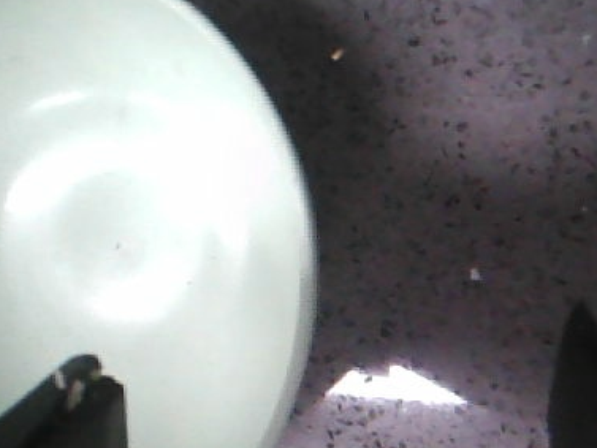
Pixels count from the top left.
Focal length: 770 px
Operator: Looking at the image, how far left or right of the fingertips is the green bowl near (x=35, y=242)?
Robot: 0.080 m left
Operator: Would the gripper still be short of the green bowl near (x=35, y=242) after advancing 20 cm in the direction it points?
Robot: No
